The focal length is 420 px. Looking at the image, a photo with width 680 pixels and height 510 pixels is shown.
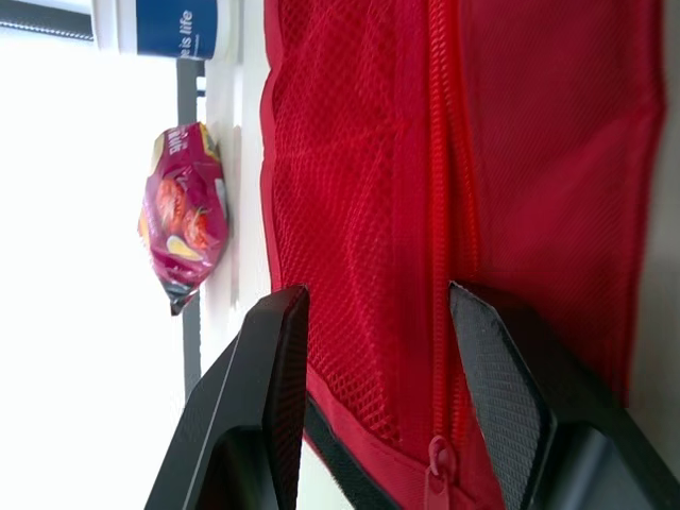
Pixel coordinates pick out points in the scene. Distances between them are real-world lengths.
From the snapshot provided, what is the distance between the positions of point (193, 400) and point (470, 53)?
81mm

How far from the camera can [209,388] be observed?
0.212 ft

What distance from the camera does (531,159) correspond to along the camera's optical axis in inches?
3.02

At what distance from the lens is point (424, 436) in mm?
100

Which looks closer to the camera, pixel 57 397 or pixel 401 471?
pixel 401 471

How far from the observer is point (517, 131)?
0.255 feet

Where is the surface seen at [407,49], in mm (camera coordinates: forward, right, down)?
(97, 16, -49)

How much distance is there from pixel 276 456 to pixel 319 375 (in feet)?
0.277

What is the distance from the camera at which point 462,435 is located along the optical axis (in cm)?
9.0

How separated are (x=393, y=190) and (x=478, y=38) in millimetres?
38

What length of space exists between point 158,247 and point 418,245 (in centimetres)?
37.8

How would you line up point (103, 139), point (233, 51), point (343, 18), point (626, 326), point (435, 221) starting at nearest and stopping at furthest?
1. point (626, 326)
2. point (435, 221)
3. point (343, 18)
4. point (233, 51)
5. point (103, 139)

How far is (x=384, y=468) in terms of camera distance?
113 mm

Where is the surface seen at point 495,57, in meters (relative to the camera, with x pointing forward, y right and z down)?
(0.079, 0.030, -0.038)

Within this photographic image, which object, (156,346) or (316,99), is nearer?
(316,99)

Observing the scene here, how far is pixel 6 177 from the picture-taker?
0.600 meters

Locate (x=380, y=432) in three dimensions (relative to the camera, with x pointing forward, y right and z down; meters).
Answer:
(0.114, 0.011, 0.048)

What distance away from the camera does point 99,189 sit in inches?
25.23

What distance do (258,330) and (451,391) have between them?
0.159 ft

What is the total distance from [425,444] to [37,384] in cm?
78.5

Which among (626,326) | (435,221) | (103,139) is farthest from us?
(103,139)

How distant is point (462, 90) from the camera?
0.085 meters

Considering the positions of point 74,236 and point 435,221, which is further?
point 74,236
